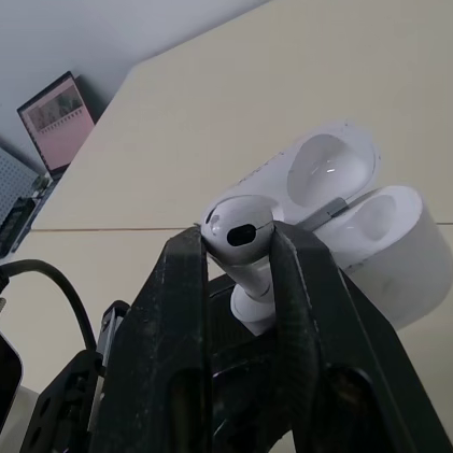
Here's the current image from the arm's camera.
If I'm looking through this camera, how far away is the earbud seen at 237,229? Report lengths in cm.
9.4cm

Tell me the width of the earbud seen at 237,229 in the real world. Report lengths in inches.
0.6in

